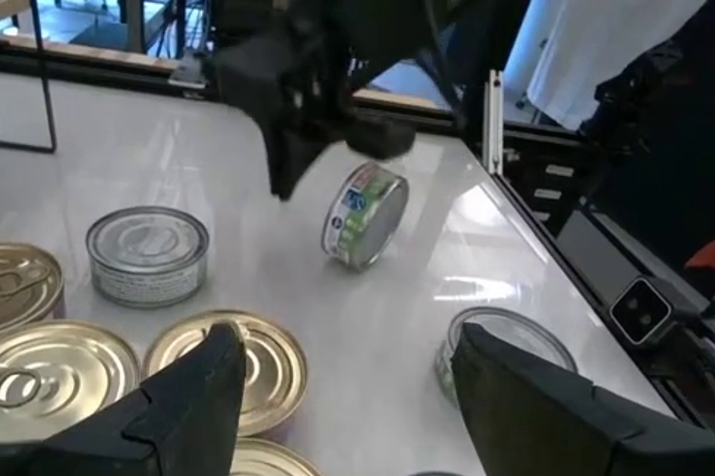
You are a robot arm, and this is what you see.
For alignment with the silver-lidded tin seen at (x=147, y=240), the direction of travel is left.
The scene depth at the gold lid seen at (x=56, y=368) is 9.1 inches.
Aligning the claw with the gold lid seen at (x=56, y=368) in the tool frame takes 5.2 inches left and 2.8 inches down.
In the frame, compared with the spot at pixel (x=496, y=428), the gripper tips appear higher.
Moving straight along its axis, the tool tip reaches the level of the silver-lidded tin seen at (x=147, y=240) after 9.2 inches.
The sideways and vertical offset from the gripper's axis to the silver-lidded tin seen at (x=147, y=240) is 4.9 inches left and 1.7 inches down.
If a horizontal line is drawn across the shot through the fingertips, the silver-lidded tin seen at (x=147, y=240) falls above it.
